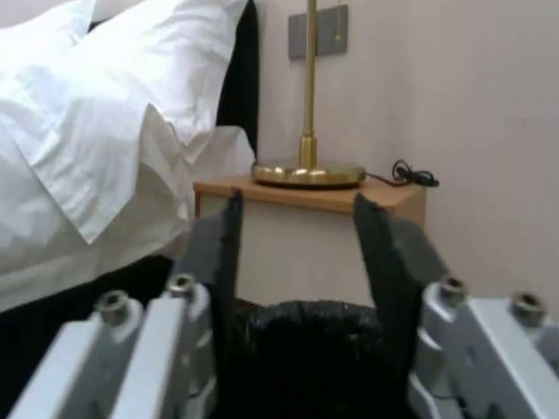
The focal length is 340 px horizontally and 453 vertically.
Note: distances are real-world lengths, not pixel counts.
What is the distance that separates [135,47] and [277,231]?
1.902 ft

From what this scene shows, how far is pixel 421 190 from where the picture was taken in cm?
69.4

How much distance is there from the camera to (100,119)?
0.489 meters

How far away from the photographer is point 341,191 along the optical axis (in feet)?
1.954

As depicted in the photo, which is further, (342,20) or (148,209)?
(342,20)

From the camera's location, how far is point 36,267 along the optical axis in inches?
18.08

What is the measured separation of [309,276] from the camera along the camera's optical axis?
569mm

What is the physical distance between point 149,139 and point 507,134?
74.4 cm

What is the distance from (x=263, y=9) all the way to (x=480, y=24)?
0.584 meters

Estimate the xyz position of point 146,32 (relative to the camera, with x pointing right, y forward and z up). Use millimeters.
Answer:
(-352, 886, 350)

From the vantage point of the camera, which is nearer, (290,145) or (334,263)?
(334,263)

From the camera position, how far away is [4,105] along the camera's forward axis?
464 mm

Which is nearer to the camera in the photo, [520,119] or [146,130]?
[146,130]

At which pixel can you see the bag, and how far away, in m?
(309, 357), 0.239 m

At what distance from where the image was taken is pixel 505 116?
2.462 feet

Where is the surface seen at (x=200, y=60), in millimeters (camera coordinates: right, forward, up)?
(-207, 882, 292)

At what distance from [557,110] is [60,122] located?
92.3 cm

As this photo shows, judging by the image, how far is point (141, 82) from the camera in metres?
0.820
